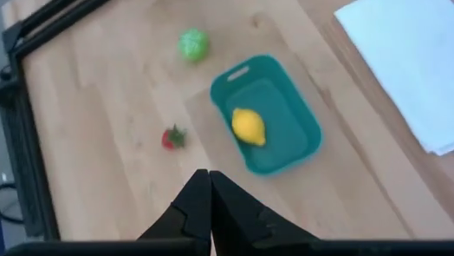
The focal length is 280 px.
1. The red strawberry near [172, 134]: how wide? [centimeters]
approximately 3.5 centimeters
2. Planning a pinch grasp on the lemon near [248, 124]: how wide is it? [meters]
approximately 0.043 meters
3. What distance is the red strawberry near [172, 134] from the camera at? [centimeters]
approximately 42.8 centimeters
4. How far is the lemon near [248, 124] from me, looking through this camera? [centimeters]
approximately 38.2 centimeters
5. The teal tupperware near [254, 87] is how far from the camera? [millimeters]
approximately 429 millimeters
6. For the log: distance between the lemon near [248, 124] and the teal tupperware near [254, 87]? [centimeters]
approximately 7.8 centimeters
